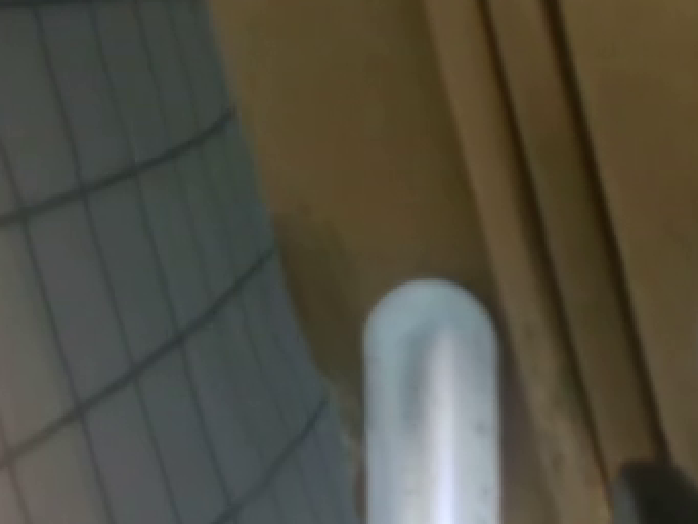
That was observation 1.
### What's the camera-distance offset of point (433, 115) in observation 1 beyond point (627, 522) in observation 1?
22mm.

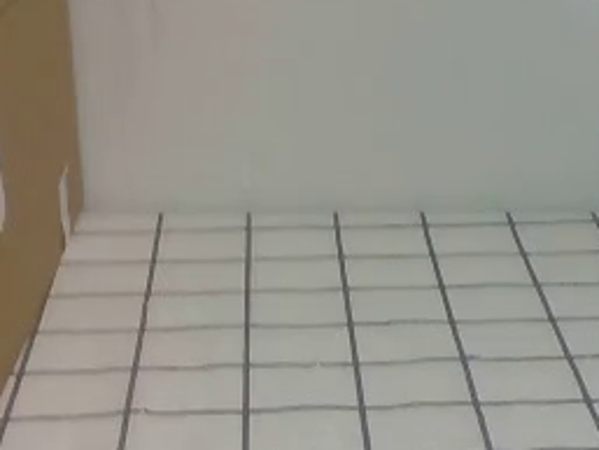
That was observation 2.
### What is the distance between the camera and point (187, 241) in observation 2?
753mm.

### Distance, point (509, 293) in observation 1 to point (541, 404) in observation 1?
13mm.

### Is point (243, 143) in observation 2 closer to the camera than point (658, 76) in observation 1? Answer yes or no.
No.

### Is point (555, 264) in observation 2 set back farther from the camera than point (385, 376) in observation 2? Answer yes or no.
Yes.

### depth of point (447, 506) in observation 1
134mm.

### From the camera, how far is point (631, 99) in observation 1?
120mm.

